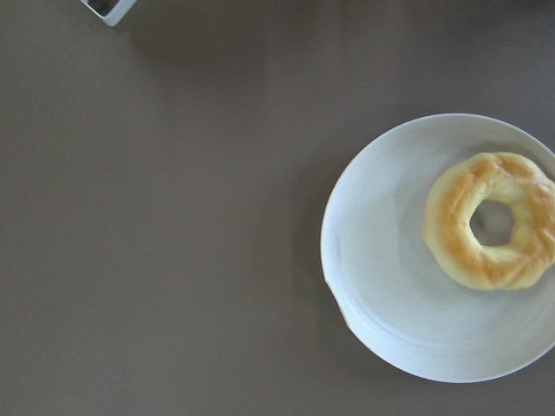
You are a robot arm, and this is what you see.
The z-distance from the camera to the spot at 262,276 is 32.7 centimeters.
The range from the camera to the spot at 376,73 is 32.5 centimeters.
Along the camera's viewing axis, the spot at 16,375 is 33.2 centimeters out.
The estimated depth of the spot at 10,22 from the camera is 33.4 centimeters.
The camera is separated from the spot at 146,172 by 33.0 centimeters.
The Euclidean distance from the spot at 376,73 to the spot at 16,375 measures 38.6 centimeters.
